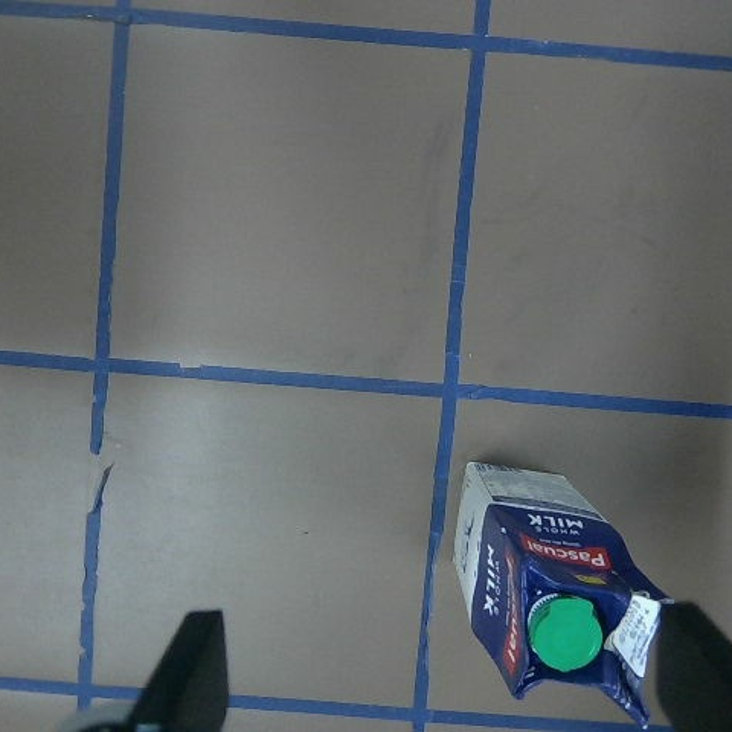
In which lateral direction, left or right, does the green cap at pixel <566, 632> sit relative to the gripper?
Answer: I'd say right.
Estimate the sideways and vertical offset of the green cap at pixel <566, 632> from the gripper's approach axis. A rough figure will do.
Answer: The gripper should go 7 centimeters to the right and 7 centimeters down.
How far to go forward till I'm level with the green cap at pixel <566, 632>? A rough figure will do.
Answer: That'd be 15 centimeters.
